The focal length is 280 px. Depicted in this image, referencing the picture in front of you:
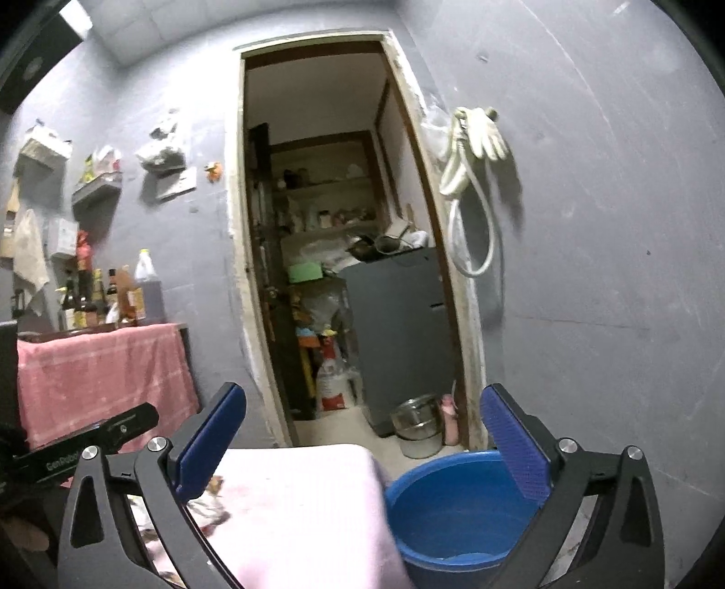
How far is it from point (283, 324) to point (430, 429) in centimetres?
102.5

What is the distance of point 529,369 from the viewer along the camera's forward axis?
75.4 centimetres

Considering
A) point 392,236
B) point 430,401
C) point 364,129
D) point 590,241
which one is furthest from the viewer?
point 364,129

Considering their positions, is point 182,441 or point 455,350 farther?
point 455,350

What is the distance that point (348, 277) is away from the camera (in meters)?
1.232

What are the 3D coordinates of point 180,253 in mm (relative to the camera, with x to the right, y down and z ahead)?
(-611, -143, 798)

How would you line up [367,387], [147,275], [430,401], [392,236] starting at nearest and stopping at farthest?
[147,275] → [430,401] → [367,387] → [392,236]

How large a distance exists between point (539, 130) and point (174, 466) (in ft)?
2.669

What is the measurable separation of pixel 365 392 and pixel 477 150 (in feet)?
3.587

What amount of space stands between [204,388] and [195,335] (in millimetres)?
184

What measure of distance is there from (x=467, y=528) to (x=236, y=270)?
3.046 feet

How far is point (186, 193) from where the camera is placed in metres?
0.803

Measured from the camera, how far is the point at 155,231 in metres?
0.785

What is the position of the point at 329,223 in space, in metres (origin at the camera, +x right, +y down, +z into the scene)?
(-0.258, -0.559, 2.162)

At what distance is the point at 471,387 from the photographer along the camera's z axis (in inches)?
36.46

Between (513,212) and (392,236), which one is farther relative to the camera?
(392,236)

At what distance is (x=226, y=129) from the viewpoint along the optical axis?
2.712 feet

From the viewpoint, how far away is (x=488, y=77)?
1.969 ft

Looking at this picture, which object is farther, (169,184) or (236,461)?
(169,184)

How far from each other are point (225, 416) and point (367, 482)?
0.301m

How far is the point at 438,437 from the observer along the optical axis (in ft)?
3.390

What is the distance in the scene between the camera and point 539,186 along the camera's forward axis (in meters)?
0.585

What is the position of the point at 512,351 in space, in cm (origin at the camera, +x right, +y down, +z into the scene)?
(51.5, 19.1, 85.0)
